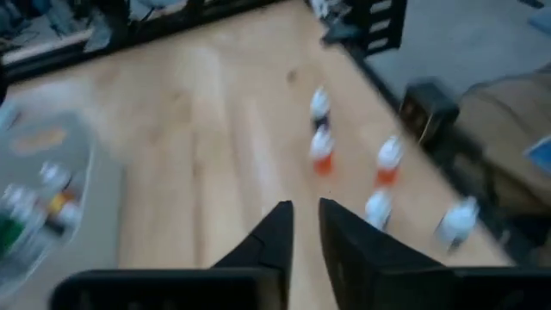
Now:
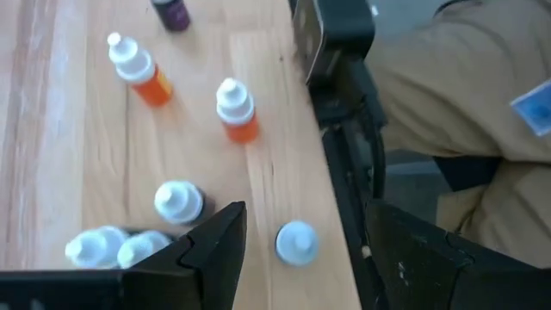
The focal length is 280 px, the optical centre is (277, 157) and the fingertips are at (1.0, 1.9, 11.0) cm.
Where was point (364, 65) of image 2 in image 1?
[455, 127]
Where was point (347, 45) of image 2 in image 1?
[444, 116]
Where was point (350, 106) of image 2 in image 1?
[455, 147]
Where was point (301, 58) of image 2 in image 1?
[412, 130]
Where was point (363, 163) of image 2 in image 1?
[474, 180]
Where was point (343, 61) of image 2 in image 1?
[442, 126]
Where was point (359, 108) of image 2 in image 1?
[462, 146]
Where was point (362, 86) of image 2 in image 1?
[459, 136]
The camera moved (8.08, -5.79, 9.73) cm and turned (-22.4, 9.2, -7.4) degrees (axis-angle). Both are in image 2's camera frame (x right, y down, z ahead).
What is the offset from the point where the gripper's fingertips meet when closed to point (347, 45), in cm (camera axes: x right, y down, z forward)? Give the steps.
In image 1: (444, 116)
Lens distortion: small
Corrected for the turn = (444, 116) rotated by (22.4, -9.2, 7.4) degrees = (415, 22)
Disparity in x = 415 − 347 = 68 px
Pixels from centre = 415 − 277 = 138 px
Depth = (focal length × move right − pixels from centre × move ahead) ÷ disparity = (280 × 8.08 − 138 × 9.73) ÷ 68 = (2262.4 − 1342.74) ÷ 68 = 919.66 ÷ 68 = 13.5 cm
Right of the camera = (x − centre x) × depth ÷ focal length = (347 − 277) × 13.5 ÷ 280 = 3.4 cm
Down from the camera = (y − centre y) × depth ÷ focal length = (45 − 157) × 13.5 ÷ 280 = -5.4 cm
From the fingertips = (right, down, depth) − fingertips = (3.4, -5.4, 13.5) − (1.0, 1.9, 11.0) = (2.4, -7.3, 2.5) cm
Between the fingers? no
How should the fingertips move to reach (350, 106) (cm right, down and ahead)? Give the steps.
In image 1: (455, 147)
Lens distortion: small
Corrected for the turn = (455, 147) rotated by (22.4, -9.2, 7.4) degrees = (414, 57)
Disparity in x = 414 − 350 = 64 px
Pixels from centre = 414 − 277 = 137 px
Depth = (focal length × move right − pixels from centre × move ahead) ÷ disparity = (280 × 8.08 − 137 × 9.73) ÷ 64 = (2262.4 − 1333.01) ÷ 64 = 929.39 ÷ 64 = 14.5 cm
Right of the camera = (x − centre x) × depth ÷ focal length = (350 − 277) × 14.5 ÷ 280 = 3.8 cm
Down from the camera = (y − centre y) × depth ÷ focal length = (106 − 157) × 14.5 ÷ 280 = -2.6 cm
From the fingertips = (right, down, depth) − fingertips = (3.8, -2.6, 14.5) − (1.0, 1.9, 11.0) = (2.8, -4.5, 3.5) cm
Between the fingers? no
